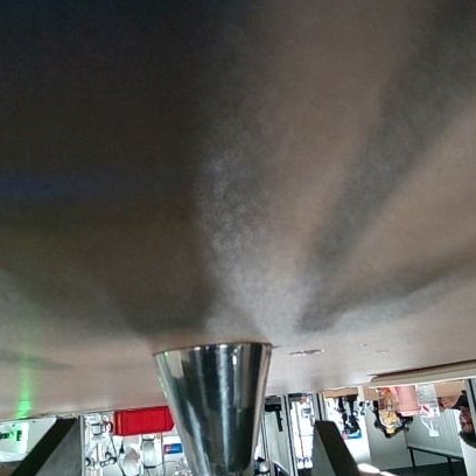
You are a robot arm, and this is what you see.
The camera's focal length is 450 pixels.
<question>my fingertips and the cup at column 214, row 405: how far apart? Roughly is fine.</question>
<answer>The gap is 3 centimeters.</answer>
